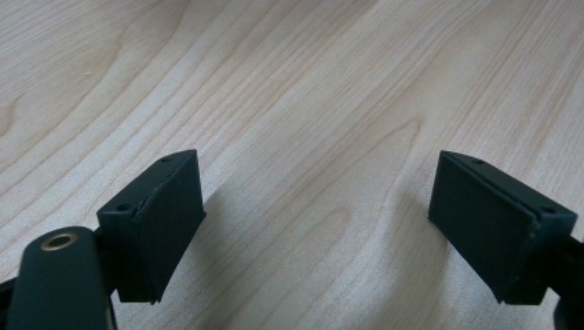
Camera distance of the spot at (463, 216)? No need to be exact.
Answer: Approximately 0.08 m.
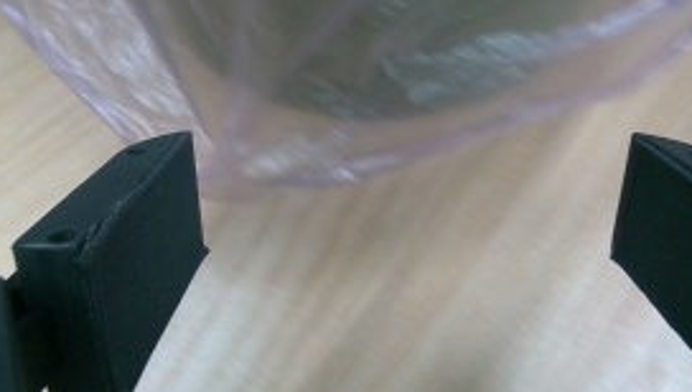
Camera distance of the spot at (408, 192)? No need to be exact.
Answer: Approximately 0.16 m.
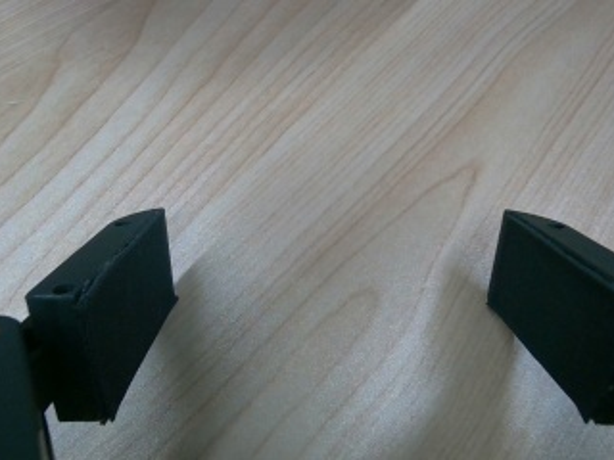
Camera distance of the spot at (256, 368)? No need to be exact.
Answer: Approximately 0.10 m.
